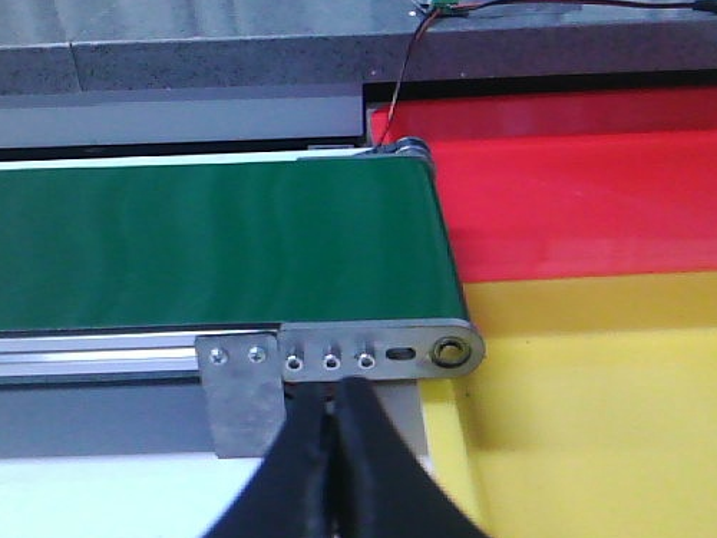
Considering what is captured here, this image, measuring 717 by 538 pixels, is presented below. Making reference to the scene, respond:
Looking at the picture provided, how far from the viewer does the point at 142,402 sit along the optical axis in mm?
358

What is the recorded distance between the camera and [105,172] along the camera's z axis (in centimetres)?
40.4

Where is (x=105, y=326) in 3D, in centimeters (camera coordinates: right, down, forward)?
(-10.5, 2.4, 29.0)

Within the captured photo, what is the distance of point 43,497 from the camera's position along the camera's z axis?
0.311m

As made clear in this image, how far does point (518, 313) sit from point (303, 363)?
0.138 m

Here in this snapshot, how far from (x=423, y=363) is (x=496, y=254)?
0.173 metres

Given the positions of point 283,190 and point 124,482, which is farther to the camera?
point 283,190

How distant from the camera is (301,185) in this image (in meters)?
0.385

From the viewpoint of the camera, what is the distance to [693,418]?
327mm

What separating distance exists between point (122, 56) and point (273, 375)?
0.355 meters

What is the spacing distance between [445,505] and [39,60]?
563 millimetres

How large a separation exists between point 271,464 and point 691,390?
306 mm

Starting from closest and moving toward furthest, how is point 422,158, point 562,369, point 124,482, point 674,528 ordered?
point 674,528 → point 124,482 → point 562,369 → point 422,158

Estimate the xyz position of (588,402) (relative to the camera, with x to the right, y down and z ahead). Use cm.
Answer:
(10.8, 6.2, 33.7)

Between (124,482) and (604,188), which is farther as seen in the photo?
(604,188)

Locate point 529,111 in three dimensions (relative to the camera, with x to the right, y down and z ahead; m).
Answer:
(0.140, -0.129, 0.575)

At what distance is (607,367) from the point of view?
14.02 inches

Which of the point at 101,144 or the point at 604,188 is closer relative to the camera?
the point at 604,188

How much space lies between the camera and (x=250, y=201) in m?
0.374

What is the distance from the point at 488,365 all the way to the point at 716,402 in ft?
0.339

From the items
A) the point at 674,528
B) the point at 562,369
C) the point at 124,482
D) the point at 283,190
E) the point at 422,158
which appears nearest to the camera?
the point at 674,528

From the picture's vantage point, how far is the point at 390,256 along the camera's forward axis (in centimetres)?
32.6

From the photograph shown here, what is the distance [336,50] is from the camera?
1.766 ft
